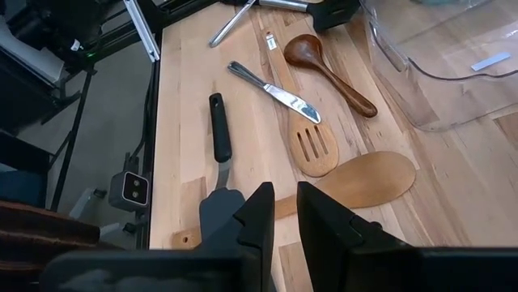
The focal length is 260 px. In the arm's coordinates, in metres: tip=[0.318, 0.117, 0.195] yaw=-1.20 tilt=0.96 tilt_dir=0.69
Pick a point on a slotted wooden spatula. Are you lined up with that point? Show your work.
Slotted wooden spatula: at (312, 146)
Where the gripper would land if it went straight down: (354, 256)
Gap right in the image ≈ -0.030 m
Gap up in the image ≈ 0.134 m
Image right, in the arm's axes = (cos(yaw), sin(yaw)) = (cos(-1.20), sin(-1.20)) = (0.362, -0.932)
Image up, in the arm's axes = (-sin(yaw), cos(yaw)) = (0.932, 0.362)
Move = gap right · image right + gap up · image up = -0.030 · (0.362, -0.932) + 0.134 · (0.932, 0.362) = (0.114, 0.076) m
Target = tip + move = (0.318, 0.117) + (0.114, 0.076) = (0.432, 0.193) m
Distance to move = √(0.114² + 0.076²) = 0.137 m
Lined up (within 0.02 m)? 0.137 ≥ 0.02, so no
